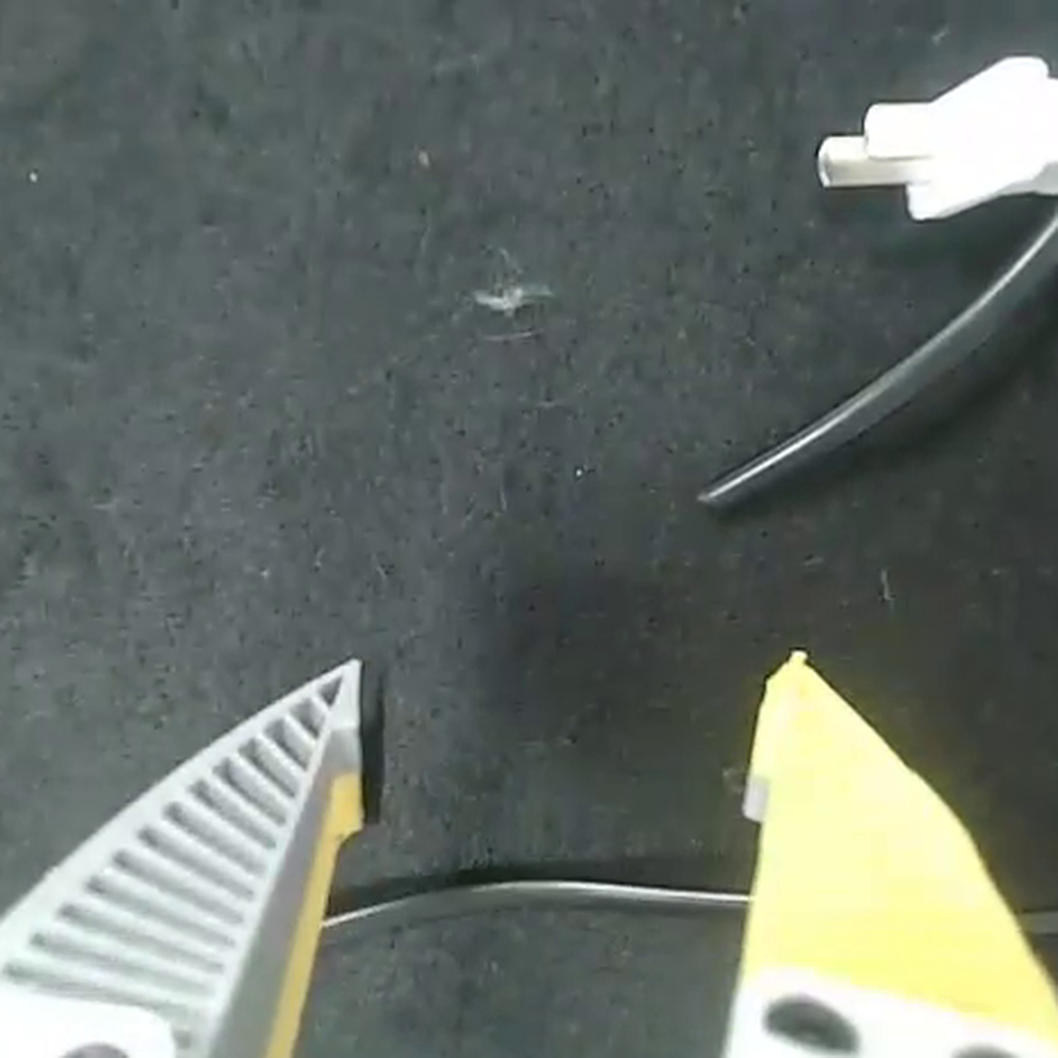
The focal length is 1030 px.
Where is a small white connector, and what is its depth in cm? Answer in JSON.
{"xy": [1013, 131], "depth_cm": 12.3}
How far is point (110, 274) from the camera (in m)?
0.151
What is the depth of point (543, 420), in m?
0.148
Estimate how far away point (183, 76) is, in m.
0.147
